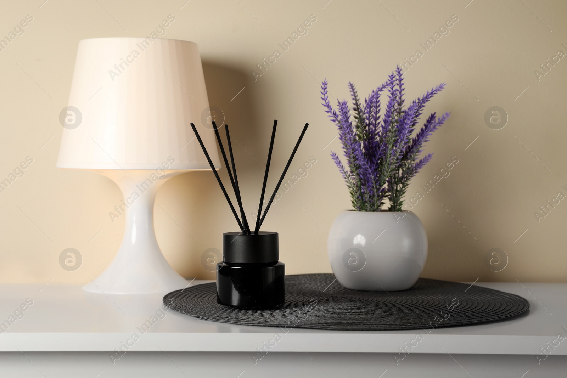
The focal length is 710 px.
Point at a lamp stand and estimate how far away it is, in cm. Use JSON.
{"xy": [138, 240], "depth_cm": 85.1}
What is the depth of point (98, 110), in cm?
80.8
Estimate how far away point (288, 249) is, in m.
0.947
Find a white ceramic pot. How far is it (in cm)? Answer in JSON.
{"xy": [377, 249], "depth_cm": 79.9}
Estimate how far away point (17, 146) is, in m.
0.938
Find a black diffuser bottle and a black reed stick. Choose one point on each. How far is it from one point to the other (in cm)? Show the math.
Black diffuser bottle: at (249, 246), depth ≈ 71.5 cm
Black reed stick: at (265, 177), depth ≈ 76.3 cm
Gap across the image ≈ 7.1 cm
Depth gap = 76.3 - 71.5 = 4.8 cm
Total distance = sqrt(gap across the image^2 + depth gap^2) = sqrt(7.1^2 + 4.8^2) = 8.6 cm
